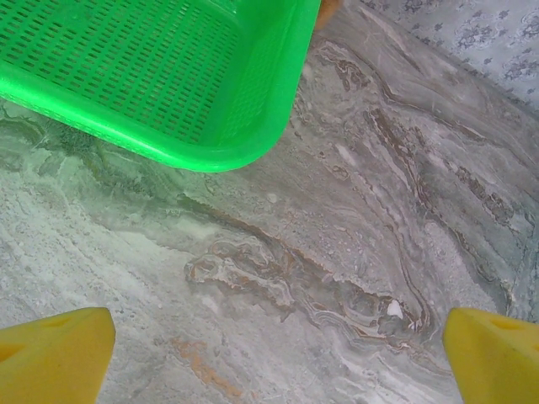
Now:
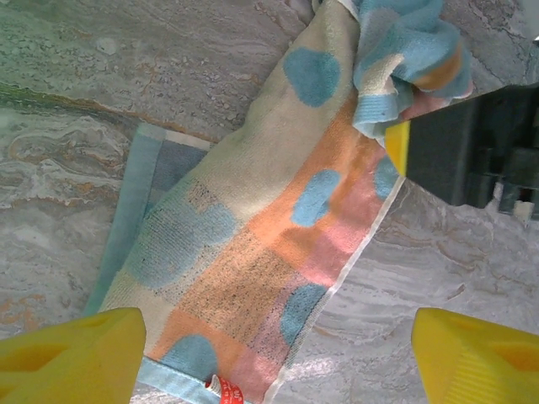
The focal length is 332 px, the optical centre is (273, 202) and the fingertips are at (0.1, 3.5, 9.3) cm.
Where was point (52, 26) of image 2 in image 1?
[248, 183]
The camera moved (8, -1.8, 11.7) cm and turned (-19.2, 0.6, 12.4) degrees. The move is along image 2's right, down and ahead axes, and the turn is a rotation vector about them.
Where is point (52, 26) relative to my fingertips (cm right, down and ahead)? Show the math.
In image 1: (248, 183)
Lens distortion: small
Without the rotation = (248, 183) rotated by (19.2, -0.6, -12.4) degrees = (226, 72)
Disparity in x = 226 − 52 = 174 px
Pixels from centre = 226 − 273 = -47 px
Depth = (focal length × move right − pixels from centre × move ahead) / disparity = (332 × 8 − (-47) × 11.7) / 174 = (2656 − (-549.9)) / 174 = 3205.9 / 174 = 18.4 cm
Right of the camera ≈ -12.4 cm
Down from the camera ≈ -9.9 cm
Offset = (right, down, depth) − fingertips = (-12.4, -9.9, 18.4) − (0.1, 3.5, 9.3) = (-12.5, -13.4, 9.1) cm
Between the fingers? no
